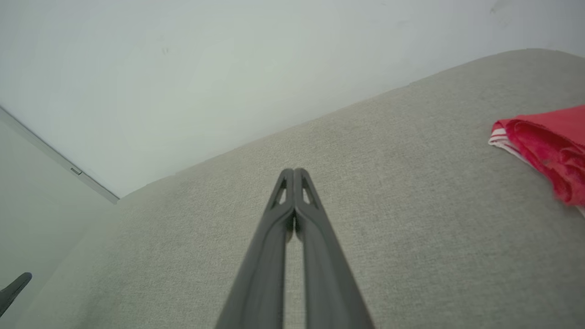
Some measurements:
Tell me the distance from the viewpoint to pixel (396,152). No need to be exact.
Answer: 27 cm
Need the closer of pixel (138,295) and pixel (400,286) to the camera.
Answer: Pixel (400,286)
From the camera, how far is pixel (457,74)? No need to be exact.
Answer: 36 cm
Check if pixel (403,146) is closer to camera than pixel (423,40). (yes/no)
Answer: Yes
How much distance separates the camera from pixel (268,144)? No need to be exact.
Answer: 46 cm
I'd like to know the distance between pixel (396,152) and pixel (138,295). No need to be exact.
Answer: 39 cm
